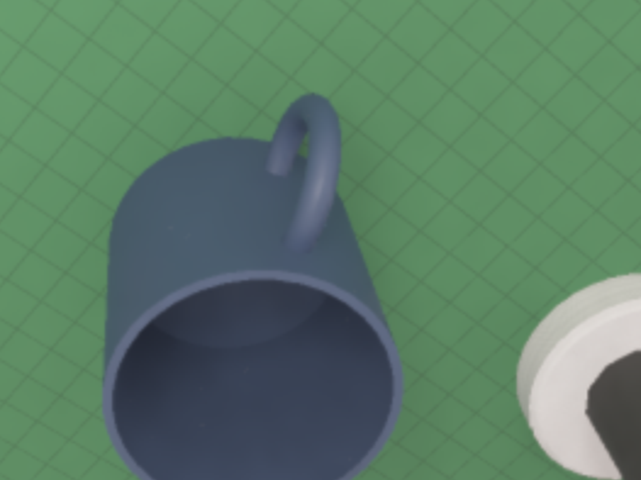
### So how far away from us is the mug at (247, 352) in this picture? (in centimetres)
43.0 cm.

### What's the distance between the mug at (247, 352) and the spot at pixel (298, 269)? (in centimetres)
12.0 cm.

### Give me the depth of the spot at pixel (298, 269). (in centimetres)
31.7 cm.

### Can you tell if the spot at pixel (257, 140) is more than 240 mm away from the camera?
Yes.

